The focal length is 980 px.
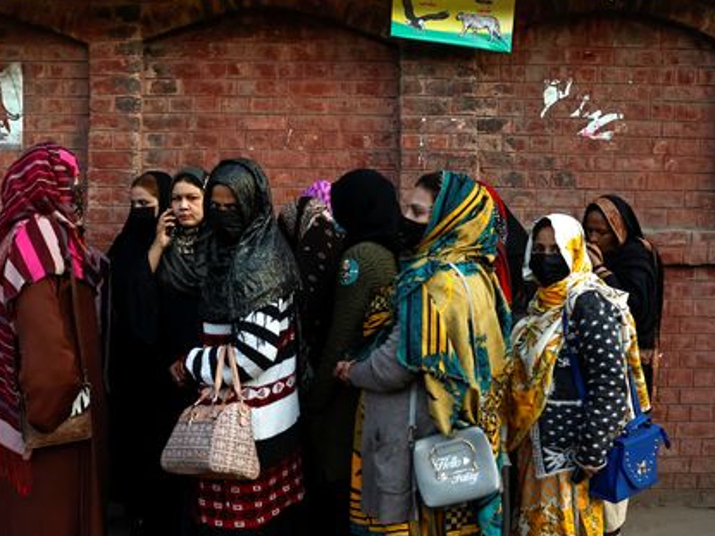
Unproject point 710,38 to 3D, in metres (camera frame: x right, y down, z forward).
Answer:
(2.03, -1.33, 5.90)

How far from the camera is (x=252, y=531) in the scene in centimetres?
375

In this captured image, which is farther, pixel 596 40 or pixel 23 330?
pixel 596 40

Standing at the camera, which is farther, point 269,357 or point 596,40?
point 596,40

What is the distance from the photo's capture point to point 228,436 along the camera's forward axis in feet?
11.5

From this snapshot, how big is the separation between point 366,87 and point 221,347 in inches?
102

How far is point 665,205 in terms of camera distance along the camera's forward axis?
19.7 feet

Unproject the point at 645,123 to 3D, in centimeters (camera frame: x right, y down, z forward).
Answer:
(168, -85, 597)

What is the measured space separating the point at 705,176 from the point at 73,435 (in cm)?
405

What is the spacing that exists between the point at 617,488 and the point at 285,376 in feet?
4.48

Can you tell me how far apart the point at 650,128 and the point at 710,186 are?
50 centimetres

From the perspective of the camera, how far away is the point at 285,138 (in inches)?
226

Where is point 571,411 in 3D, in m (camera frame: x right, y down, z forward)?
(0.82, 0.56, 3.95)

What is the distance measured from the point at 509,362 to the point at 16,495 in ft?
6.62

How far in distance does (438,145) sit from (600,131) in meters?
1.02

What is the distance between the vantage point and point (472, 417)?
364 cm

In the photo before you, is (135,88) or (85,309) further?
(135,88)

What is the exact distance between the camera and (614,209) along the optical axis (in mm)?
5173

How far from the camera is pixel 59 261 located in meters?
3.66

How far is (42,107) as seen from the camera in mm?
5623

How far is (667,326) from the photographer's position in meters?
5.95
